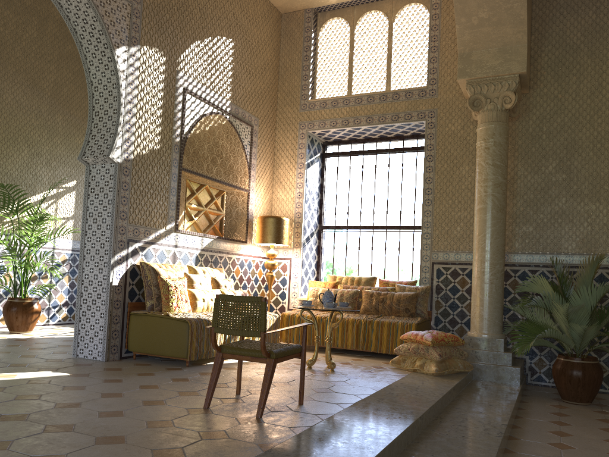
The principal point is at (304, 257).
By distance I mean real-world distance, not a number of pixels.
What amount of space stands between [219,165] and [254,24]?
3596 millimetres

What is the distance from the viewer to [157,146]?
9.09 metres

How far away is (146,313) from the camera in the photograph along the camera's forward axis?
832 centimetres

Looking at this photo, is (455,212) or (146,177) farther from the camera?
(455,212)

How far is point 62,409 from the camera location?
5.22 metres

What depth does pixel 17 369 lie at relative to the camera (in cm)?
715

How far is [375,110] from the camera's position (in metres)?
11.8

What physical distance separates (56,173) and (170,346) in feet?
24.5

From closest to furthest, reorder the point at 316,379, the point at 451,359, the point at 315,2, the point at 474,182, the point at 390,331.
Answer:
1. the point at 316,379
2. the point at 451,359
3. the point at 390,331
4. the point at 474,182
5. the point at 315,2

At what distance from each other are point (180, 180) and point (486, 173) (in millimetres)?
5658

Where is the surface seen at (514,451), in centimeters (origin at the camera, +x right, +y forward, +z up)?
(231, 581, -213)

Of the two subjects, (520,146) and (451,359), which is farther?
(520,146)

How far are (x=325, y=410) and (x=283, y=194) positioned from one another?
769cm

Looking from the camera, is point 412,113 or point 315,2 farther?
point 315,2

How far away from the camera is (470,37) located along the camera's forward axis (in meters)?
9.74

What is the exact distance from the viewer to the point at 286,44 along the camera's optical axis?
12.9 metres

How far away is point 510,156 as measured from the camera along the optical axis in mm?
10506

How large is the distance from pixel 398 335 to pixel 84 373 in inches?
217

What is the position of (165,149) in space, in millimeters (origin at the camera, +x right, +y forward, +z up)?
(-2450, 9291, 1910)

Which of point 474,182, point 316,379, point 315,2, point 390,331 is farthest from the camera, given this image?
point 315,2

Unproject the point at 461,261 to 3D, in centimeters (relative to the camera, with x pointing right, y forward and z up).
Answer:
(321, 1079, -7)

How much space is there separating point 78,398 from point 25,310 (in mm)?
6438

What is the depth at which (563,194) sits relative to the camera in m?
10.1
